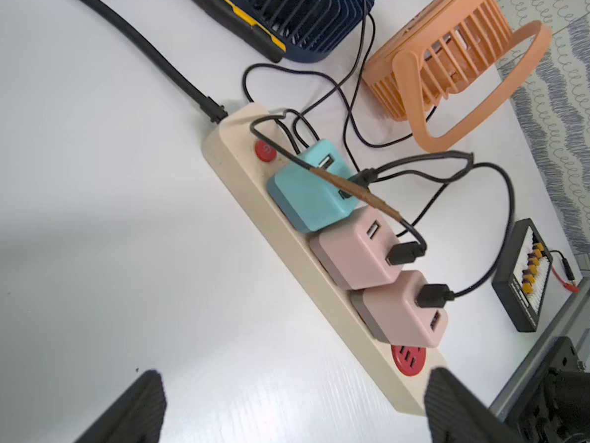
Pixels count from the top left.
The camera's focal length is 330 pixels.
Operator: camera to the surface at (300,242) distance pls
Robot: 221 millimetres
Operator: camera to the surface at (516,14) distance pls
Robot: 600 millimetres
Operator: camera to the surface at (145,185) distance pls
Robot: 201 millimetres
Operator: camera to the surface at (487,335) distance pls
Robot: 368 millimetres
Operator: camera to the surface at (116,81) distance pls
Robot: 205 millimetres
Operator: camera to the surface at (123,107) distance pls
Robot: 204 millimetres
